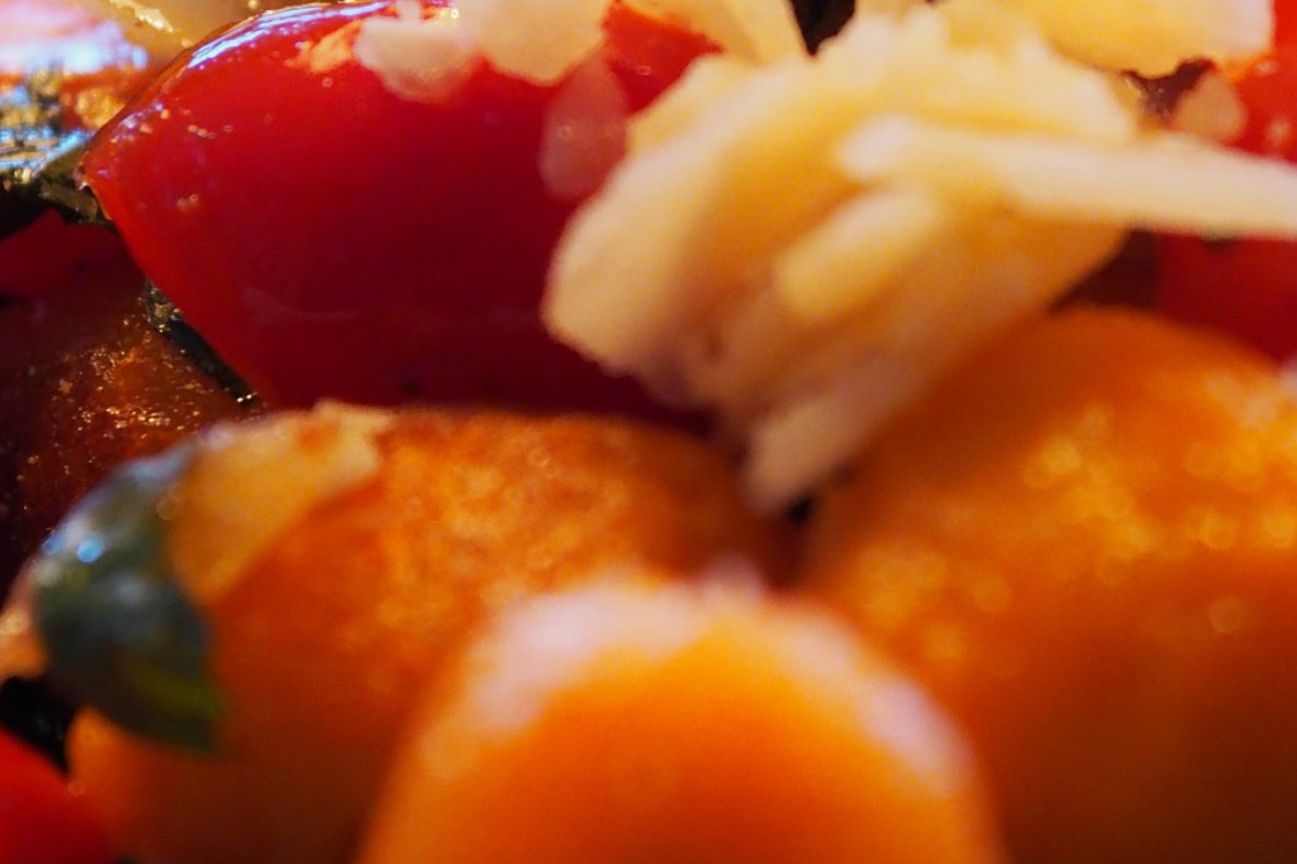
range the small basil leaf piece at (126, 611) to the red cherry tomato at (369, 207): 22 millimeters
